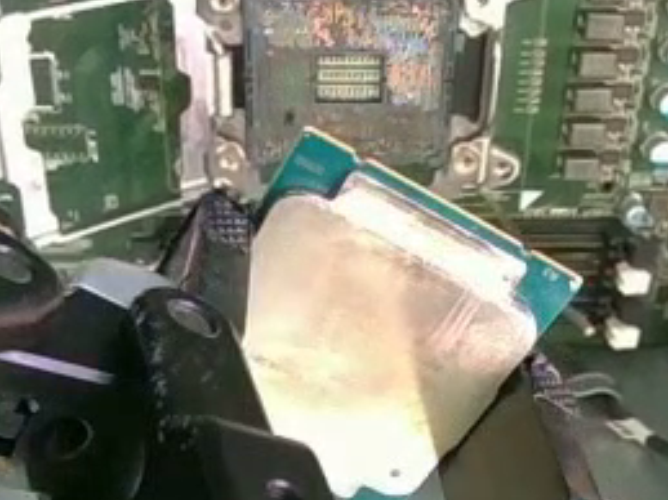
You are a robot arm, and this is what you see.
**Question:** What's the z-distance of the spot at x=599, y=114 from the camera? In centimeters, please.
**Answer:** 30.6 cm

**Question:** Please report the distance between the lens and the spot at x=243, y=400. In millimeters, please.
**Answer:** 102 mm

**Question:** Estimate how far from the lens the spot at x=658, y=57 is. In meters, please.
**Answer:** 0.299 m

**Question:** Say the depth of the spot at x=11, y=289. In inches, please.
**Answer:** 3.9 in

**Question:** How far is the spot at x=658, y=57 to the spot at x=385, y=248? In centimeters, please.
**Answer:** 19.2 cm

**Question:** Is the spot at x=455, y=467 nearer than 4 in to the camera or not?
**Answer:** no

